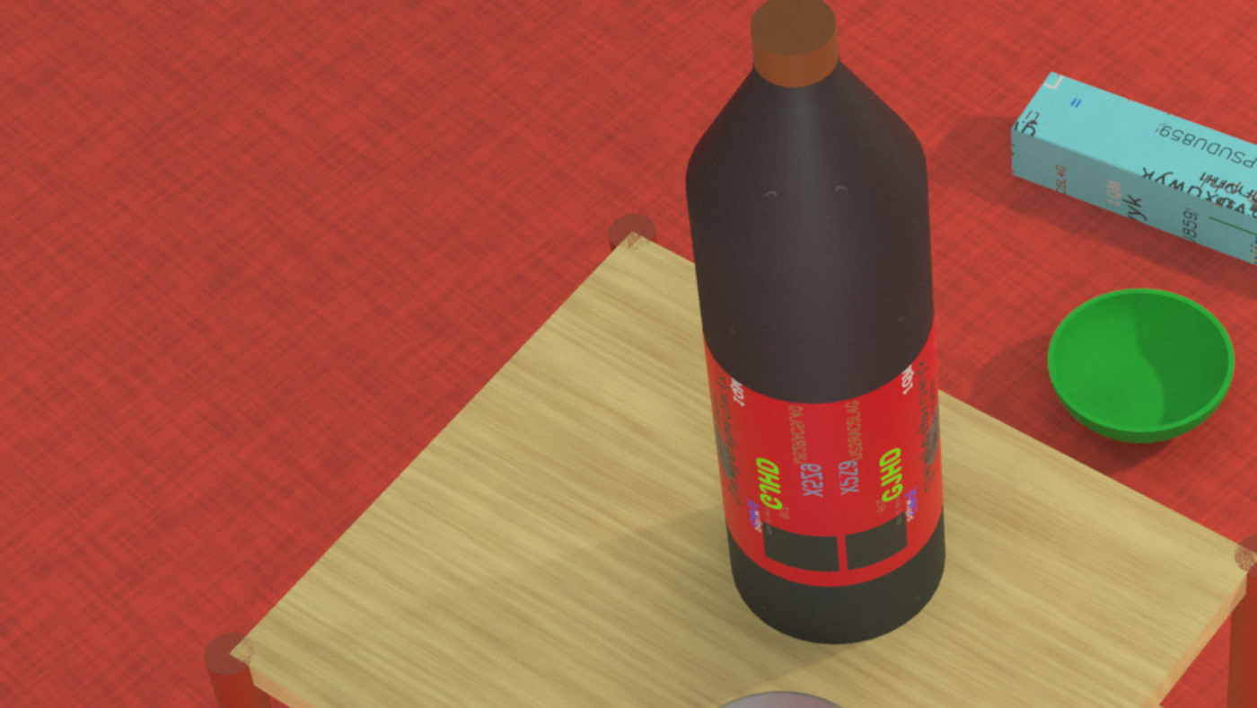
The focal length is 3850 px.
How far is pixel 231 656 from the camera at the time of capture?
1571 mm

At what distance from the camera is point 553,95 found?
2.174 m

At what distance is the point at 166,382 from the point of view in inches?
81.31

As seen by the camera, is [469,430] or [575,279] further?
[575,279]

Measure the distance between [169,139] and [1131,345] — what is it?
56.2 cm

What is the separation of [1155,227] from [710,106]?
0.863 feet

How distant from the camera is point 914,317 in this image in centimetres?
141.9

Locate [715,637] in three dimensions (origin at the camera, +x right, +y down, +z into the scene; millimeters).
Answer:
(35, 114, 1554)

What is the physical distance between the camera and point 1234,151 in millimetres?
2048

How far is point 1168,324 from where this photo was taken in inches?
79.01

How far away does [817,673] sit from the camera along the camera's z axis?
153.9cm

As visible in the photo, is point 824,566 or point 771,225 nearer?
point 771,225

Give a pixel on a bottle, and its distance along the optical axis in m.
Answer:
(820, 339), 1.399 m

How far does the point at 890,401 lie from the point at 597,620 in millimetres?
191

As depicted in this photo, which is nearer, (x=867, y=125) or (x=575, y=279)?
(x=867, y=125)

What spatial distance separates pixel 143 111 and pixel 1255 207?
634mm

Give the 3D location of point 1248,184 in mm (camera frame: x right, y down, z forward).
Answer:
(328, -89, 2033)

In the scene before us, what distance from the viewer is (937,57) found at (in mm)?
2165
